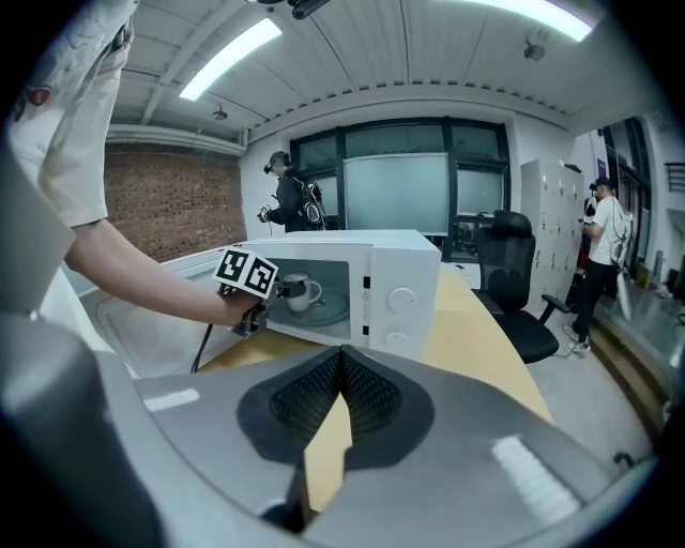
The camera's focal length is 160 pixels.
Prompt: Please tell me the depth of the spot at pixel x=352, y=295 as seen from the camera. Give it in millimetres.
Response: 302

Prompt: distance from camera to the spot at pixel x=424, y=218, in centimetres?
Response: 214.8

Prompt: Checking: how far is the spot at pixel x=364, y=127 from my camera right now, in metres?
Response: 2.058

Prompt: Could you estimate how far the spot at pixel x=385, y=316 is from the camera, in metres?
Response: 0.250

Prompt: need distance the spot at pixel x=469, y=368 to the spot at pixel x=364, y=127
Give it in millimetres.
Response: 3052

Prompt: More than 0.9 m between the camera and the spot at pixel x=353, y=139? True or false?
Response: True.

